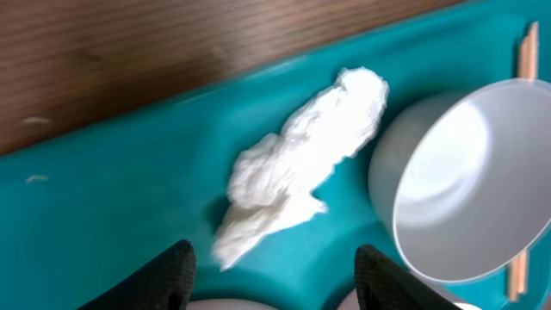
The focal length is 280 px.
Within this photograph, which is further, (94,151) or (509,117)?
(509,117)

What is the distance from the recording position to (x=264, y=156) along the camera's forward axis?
17.0cm

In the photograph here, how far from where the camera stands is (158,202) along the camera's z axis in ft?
0.546

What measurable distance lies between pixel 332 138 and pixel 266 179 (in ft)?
0.156

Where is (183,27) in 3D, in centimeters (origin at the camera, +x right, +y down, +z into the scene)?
(-4.8, -6.7, 14.4)

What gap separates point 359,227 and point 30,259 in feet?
0.681

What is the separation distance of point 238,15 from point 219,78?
0.035 m

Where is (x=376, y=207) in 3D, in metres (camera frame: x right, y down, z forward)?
(0.064, 0.034, 0.180)

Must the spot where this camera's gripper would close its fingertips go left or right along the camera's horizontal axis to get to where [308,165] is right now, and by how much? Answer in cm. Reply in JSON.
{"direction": "right", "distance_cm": 2.0}

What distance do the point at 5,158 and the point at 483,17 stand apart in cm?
27.8

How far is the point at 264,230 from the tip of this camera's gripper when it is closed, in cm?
8.1

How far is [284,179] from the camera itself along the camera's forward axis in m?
0.172

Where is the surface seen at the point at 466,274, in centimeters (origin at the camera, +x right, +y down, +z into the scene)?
(12.3, 7.7, 18.0)

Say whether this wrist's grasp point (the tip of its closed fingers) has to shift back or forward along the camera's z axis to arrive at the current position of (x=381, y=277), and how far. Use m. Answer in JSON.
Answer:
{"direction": "back", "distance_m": 0.021}

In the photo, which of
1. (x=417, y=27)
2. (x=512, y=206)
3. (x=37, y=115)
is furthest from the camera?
(x=512, y=206)

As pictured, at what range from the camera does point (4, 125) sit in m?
0.138

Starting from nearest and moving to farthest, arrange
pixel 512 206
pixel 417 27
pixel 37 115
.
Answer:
pixel 37 115 < pixel 417 27 < pixel 512 206

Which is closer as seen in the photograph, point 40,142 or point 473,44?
point 40,142

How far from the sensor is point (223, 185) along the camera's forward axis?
0.173m

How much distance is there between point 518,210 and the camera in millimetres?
190

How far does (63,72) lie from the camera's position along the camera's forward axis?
5.41 inches

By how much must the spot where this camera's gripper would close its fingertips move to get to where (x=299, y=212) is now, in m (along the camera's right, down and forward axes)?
(0.015, 0.003, 0.087)

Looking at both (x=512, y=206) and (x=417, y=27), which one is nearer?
(x=417, y=27)

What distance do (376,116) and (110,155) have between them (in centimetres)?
15.6

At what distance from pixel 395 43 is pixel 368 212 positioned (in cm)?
11.5

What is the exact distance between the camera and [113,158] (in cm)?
15.2

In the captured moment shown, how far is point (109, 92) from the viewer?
14.5cm
